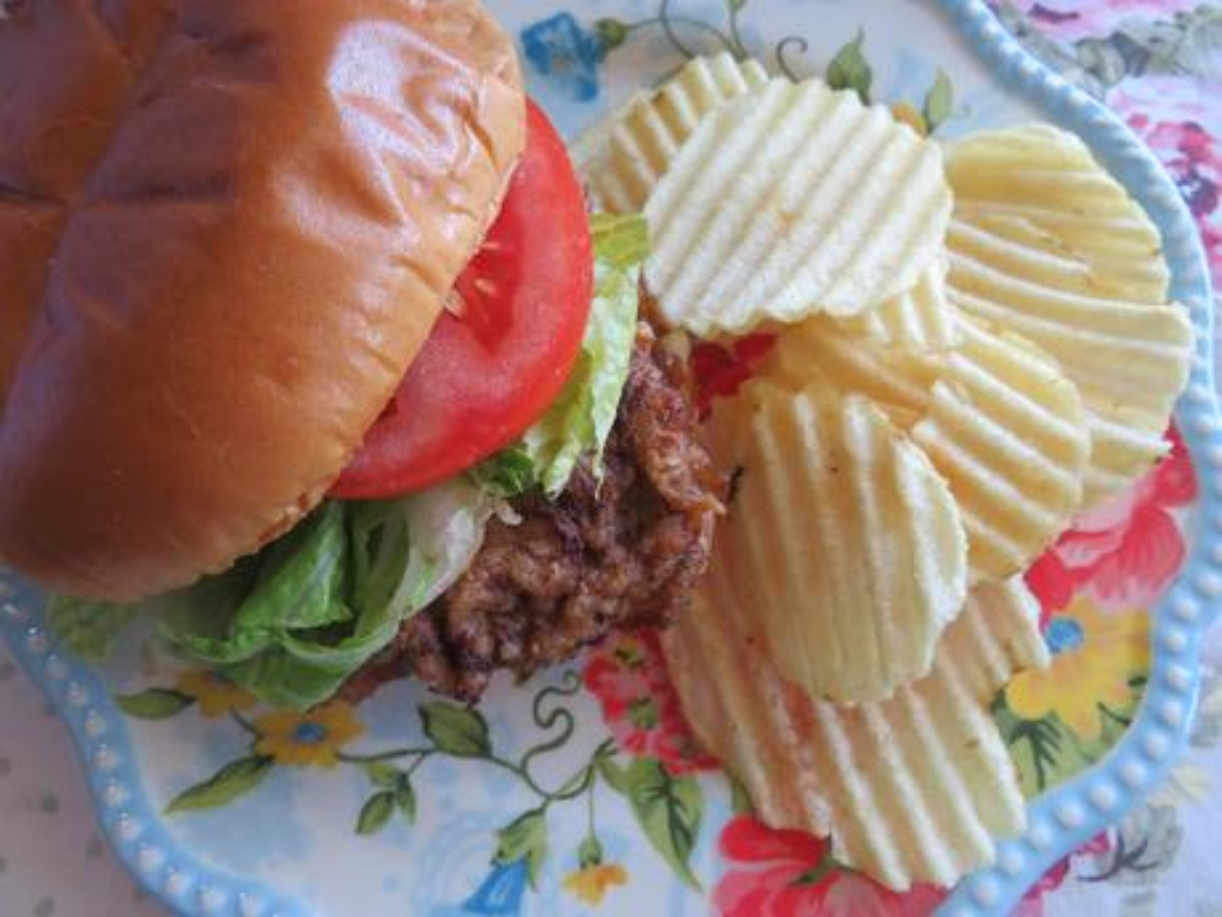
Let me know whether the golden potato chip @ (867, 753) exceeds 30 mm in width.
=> Yes.
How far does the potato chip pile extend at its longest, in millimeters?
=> About 145 mm.
